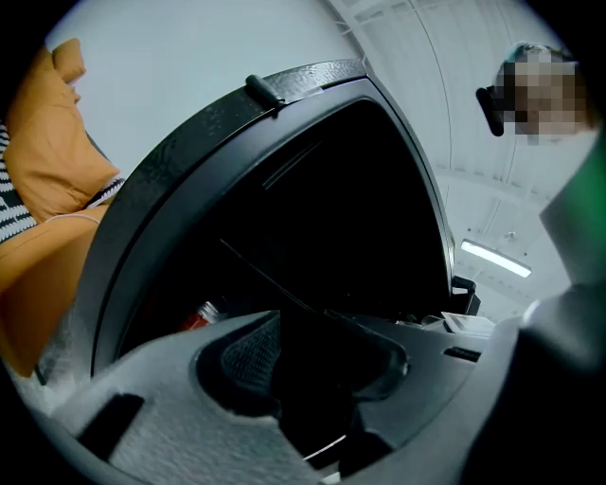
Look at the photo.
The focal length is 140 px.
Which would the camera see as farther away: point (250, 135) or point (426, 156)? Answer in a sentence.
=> That would be point (426, 156).
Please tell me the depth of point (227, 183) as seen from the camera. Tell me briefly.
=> About 4.4 cm.
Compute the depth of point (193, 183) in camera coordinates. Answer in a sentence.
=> It's about 3.9 cm away.
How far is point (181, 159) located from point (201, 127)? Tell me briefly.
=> About 1.4 cm.
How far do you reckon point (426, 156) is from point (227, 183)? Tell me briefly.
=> Around 15.9 cm.
